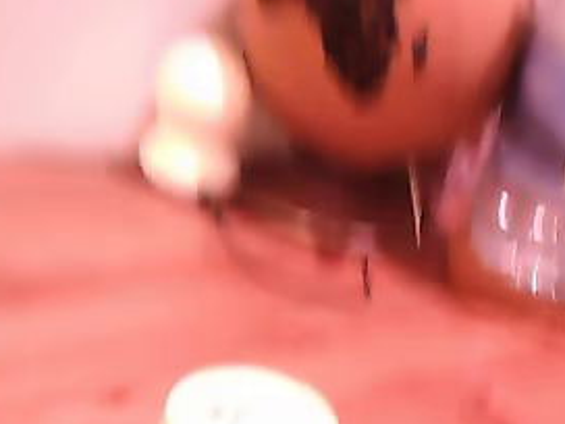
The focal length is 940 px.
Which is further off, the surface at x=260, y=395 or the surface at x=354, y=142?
The surface at x=354, y=142.
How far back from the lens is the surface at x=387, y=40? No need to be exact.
Approx. 71 centimetres.
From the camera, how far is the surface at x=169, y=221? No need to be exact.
Approx. 75 centimetres.
